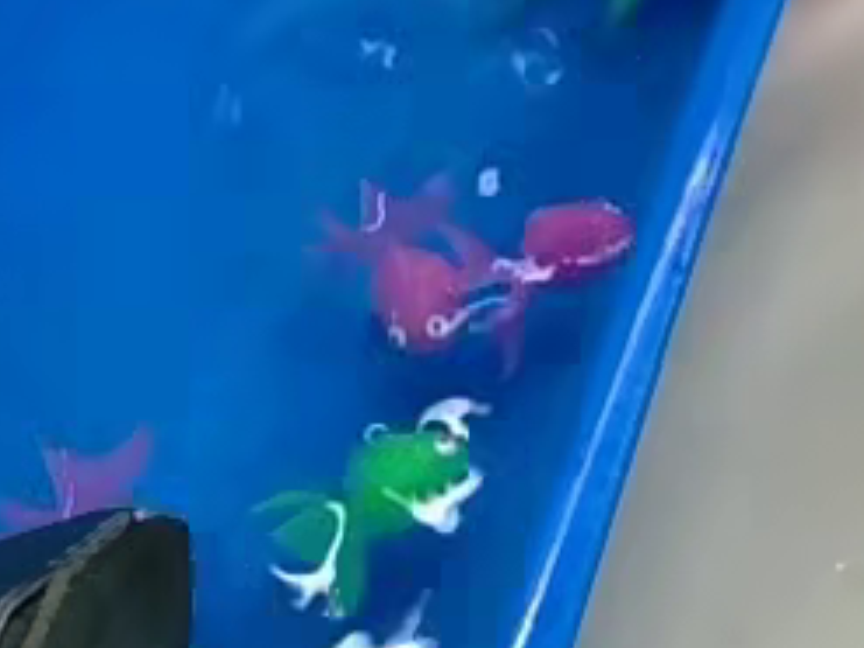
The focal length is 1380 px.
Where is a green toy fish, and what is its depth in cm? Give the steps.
Location: (411, 478)
Edge pixels: (277, 579), (465, 451)
Size in the image = √((465 − 277)² + (579 − 451)²) = 227 px
Physical size ≈ 4.0 cm
Distance = focal length × physical size / size in the image = 1380 × 4.0 / 227 = 24.3 cm
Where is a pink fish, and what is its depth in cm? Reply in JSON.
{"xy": [85, 478], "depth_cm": 24.1}
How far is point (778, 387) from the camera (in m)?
0.280
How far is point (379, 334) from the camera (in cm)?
26.3
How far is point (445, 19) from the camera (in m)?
0.309
